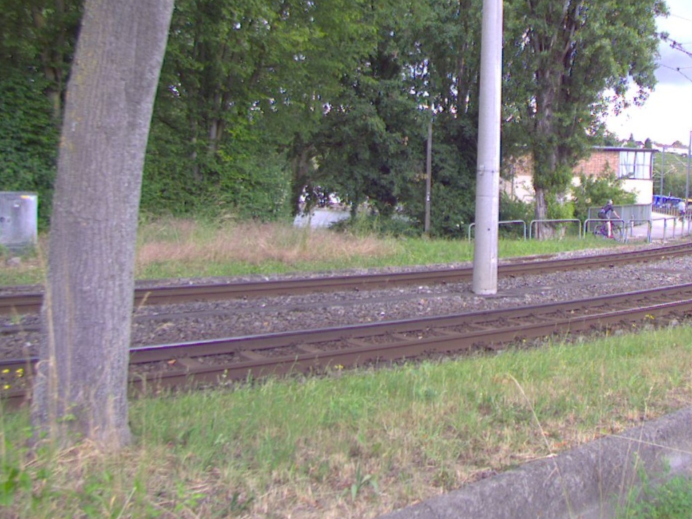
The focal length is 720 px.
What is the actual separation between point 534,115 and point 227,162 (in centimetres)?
1341

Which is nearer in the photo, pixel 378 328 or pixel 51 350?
pixel 51 350

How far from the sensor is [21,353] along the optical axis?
732 cm

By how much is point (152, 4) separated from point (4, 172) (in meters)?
14.5

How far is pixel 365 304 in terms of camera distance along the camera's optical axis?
10.1 meters

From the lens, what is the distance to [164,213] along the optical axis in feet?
60.1

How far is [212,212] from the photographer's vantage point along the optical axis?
755 inches

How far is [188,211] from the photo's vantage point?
18.8 metres

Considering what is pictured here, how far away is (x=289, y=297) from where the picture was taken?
10.3 metres

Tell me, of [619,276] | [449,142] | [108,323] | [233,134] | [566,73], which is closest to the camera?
[108,323]

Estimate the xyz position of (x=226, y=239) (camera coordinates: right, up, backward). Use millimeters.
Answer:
(-2415, 401, -15284)

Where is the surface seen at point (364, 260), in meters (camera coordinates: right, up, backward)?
(0.45, -0.02, -16.19)

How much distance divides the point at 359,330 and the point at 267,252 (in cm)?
738

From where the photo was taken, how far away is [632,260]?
17510mm

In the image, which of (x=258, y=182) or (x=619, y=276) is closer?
(x=619, y=276)

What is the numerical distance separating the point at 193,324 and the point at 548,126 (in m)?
21.6

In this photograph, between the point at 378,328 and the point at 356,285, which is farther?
the point at 356,285

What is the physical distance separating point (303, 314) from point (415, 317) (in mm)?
1456

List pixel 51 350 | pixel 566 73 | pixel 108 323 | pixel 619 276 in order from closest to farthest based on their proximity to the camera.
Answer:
pixel 51 350 → pixel 108 323 → pixel 619 276 → pixel 566 73

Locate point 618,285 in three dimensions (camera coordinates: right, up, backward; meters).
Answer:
(5.15, -0.49, -13.18)

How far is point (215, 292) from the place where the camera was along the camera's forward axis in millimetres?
10720

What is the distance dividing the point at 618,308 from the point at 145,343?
6.83m

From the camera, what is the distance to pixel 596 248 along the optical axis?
21853 millimetres
